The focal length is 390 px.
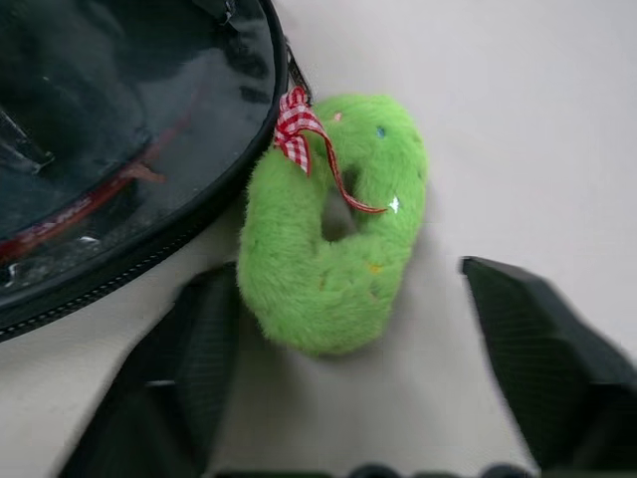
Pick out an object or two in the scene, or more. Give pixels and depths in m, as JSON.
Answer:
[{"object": "pull tag", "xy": [297, 121], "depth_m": 0.095}]

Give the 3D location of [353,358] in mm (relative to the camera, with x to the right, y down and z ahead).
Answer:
(11, 31, 102)

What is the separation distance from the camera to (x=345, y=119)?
10.9 centimetres

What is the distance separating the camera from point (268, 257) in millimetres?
86

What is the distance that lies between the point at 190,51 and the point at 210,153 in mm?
40

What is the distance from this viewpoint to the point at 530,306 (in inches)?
2.93

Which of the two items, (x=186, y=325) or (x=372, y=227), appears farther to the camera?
(x=372, y=227)

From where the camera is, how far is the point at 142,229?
8.9 cm

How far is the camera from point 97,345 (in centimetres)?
8.8

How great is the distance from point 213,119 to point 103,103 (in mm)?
30

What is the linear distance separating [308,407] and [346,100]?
0.084m

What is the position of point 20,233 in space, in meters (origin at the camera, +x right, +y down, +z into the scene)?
(-0.063, -0.001, 0.083)

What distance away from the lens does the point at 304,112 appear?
0.318 ft

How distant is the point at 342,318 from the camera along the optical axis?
0.290 feet

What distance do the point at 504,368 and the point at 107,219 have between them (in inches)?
3.68

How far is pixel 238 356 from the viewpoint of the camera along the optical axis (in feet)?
0.309

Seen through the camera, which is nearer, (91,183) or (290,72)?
(91,183)
